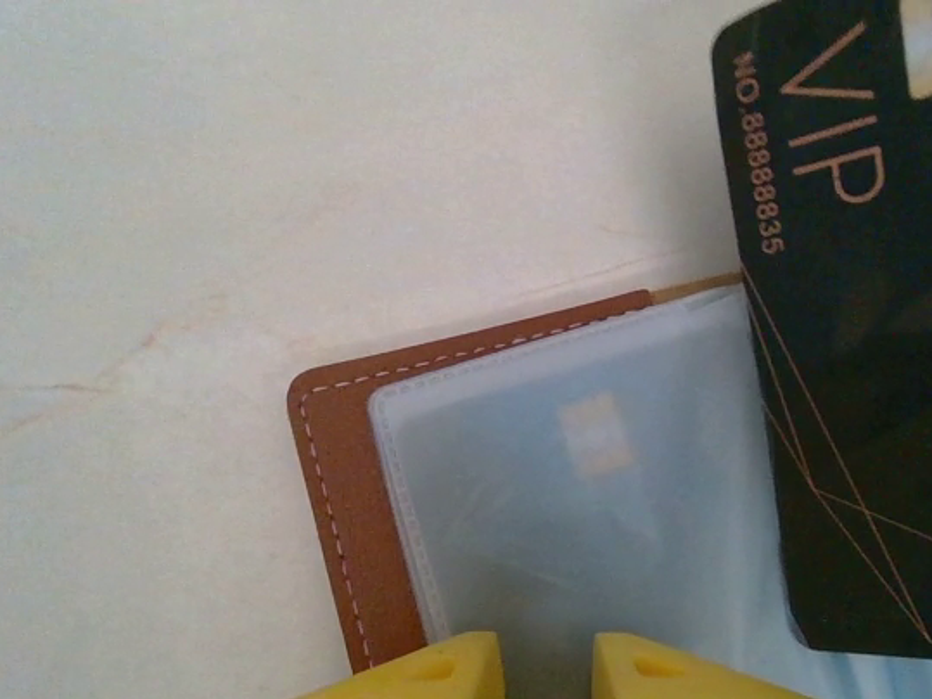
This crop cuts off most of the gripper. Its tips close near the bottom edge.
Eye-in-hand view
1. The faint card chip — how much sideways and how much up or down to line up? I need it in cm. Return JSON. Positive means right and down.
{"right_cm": 0.7, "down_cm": -2.6}
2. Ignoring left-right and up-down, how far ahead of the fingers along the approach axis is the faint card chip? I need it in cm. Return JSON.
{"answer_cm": 2.0}
